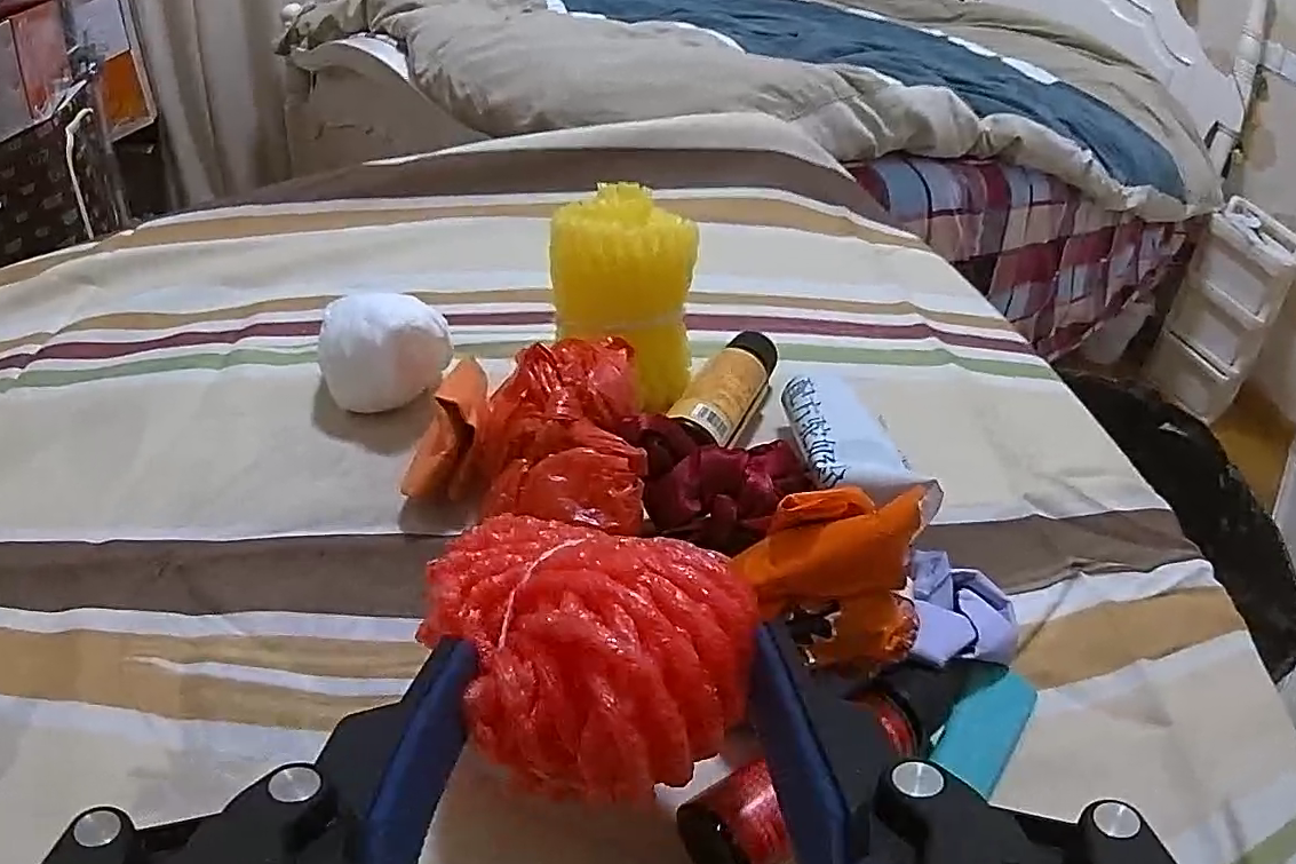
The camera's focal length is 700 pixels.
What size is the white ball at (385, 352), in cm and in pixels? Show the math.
Real span ≈ 4.0 cm
Edge pixels: (385, 293), (385, 411)
Span in the image = 411 − 293 = 118 px
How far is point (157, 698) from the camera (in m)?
0.152
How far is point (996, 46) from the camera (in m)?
1.431
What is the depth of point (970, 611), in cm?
17.0
